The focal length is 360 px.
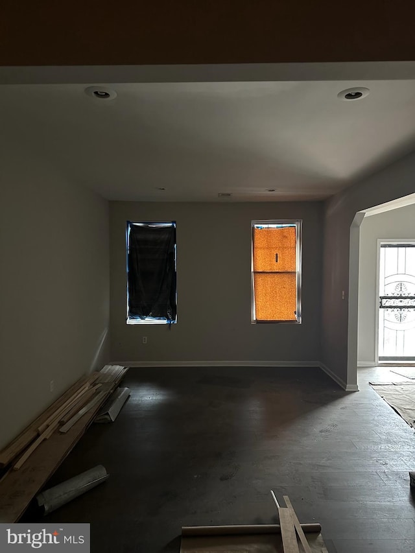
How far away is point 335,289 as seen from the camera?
16.9 feet

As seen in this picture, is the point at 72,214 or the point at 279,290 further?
the point at 279,290

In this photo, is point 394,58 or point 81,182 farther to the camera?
point 81,182

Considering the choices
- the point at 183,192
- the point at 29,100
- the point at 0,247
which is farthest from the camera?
the point at 183,192

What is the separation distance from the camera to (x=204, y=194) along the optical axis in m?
5.09

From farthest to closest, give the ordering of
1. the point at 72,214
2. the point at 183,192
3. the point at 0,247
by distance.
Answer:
1. the point at 183,192
2. the point at 72,214
3. the point at 0,247

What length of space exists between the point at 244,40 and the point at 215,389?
13.4ft

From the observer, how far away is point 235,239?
19.0ft

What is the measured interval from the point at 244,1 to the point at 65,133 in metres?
1.87

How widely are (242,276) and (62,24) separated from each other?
4.67 meters

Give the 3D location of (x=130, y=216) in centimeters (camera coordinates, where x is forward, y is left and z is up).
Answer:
(578, 125, 96)

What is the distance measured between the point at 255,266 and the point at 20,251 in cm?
373

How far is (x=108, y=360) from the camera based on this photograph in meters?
5.70

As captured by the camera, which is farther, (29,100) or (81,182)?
(81,182)

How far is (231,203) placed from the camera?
576cm

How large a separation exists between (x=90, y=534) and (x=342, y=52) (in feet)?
9.20

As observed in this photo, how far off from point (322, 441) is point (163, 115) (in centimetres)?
307

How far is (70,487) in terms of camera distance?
2453 mm

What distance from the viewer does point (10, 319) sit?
9.30 ft

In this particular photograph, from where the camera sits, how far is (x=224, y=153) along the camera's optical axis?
3.27m

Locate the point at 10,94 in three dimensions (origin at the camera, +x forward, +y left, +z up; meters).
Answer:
(2.10, 1.16, 1.07)

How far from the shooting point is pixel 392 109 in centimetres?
230

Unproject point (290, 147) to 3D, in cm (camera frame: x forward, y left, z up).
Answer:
(308, -72, 111)
